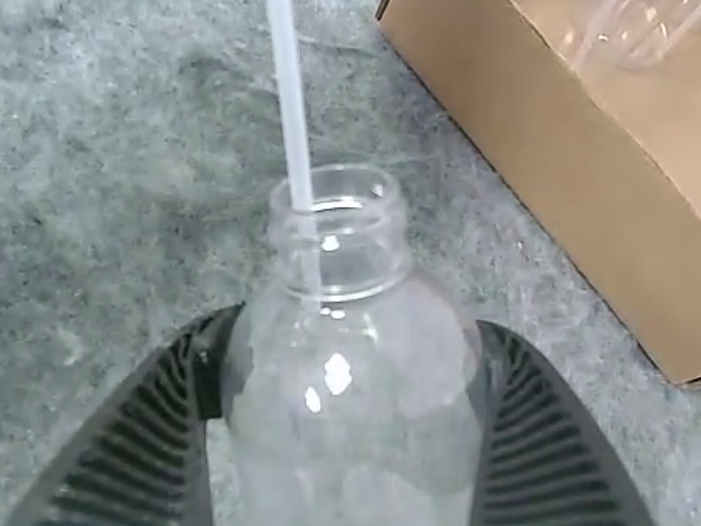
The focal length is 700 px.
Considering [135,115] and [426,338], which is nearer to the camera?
[426,338]

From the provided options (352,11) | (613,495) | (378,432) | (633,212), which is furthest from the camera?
(352,11)

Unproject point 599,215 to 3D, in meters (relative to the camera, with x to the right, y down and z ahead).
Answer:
(0.073, -0.014, 0.201)

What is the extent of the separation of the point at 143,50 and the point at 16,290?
0.082 metres

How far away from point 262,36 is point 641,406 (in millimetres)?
163

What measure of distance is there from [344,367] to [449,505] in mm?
29

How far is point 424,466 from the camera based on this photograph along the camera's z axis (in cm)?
11.7

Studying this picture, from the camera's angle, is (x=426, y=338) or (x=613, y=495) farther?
(x=426, y=338)

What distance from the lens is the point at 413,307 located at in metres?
0.120

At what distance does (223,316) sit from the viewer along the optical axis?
0.128 meters

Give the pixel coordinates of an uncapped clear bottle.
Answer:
(345,424)

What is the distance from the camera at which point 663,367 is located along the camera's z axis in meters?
0.210

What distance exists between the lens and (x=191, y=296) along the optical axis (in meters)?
0.185

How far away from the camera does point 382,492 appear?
116mm

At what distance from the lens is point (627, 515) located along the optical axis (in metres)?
0.085

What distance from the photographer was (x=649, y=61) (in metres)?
0.264

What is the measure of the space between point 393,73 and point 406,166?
0.035 metres

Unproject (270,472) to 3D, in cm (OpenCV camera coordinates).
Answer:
(-1.3, 3.4, 11.8)
